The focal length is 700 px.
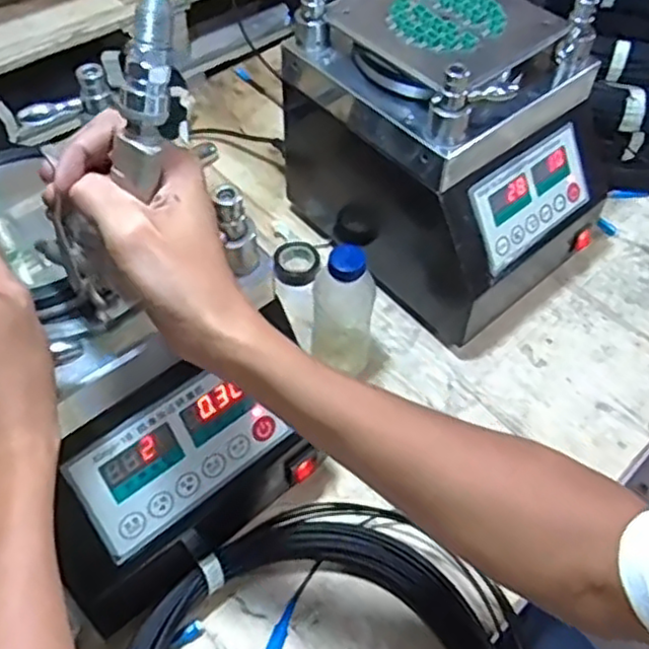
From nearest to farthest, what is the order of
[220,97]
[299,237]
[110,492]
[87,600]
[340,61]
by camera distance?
[110,492], [87,600], [340,61], [299,237], [220,97]

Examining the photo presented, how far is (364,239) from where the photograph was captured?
2.581 feet

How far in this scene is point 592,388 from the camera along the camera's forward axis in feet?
2.326

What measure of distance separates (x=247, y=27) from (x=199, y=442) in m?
0.890

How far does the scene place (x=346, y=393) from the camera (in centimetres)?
36.5

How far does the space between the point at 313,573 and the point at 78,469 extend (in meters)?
0.232

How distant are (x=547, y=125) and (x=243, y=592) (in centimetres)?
49.9

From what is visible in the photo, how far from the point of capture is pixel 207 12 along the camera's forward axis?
42.14 inches

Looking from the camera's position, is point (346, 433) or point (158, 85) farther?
point (346, 433)

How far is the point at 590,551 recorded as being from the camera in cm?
37.4

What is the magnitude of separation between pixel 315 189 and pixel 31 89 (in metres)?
0.420

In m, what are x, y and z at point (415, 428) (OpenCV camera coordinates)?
(0.048, 0.053, 0.375)

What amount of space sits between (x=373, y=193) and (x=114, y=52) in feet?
1.456

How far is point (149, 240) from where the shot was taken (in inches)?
13.22

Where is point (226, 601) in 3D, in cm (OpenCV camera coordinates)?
(-7.8, 22.0, 59.4)

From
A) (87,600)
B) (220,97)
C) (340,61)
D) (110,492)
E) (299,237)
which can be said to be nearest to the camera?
(110,492)

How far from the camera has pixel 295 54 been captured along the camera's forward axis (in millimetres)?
639

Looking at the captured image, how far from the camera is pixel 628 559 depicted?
35.6cm

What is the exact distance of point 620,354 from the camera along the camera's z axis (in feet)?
2.405

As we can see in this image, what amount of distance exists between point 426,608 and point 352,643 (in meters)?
0.064

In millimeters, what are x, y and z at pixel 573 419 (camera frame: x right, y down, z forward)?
(245, 90, 693)

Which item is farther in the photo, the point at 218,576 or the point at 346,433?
the point at 218,576
